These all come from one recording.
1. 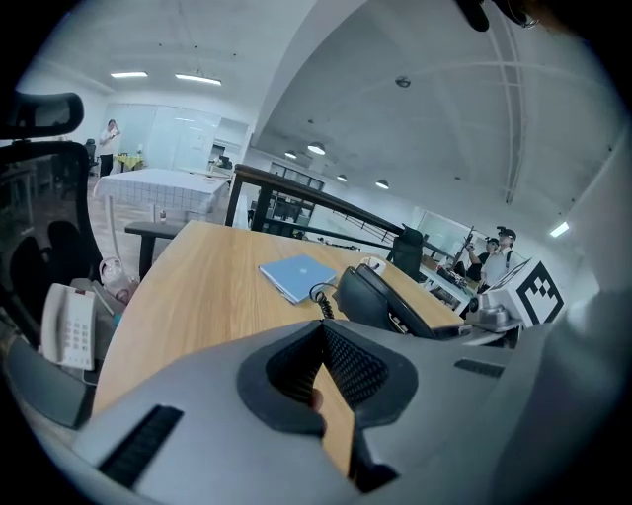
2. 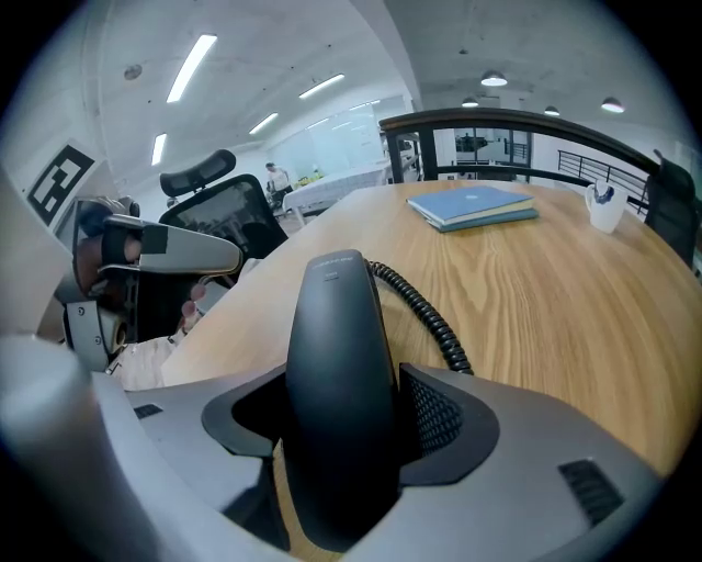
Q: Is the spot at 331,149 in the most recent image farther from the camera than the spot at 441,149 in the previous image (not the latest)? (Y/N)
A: Y
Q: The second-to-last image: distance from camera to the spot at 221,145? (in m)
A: 3.616 metres
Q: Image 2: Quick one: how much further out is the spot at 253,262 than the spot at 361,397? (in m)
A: 0.562 metres
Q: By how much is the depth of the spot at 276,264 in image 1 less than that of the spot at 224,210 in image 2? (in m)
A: 0.213 metres
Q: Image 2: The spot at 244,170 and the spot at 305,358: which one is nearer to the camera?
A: the spot at 305,358
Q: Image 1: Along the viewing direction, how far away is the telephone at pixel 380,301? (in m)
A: 0.132 metres
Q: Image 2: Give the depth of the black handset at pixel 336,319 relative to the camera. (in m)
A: 0.098 metres
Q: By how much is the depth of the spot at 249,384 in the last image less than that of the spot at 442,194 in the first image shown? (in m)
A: 3.795 metres
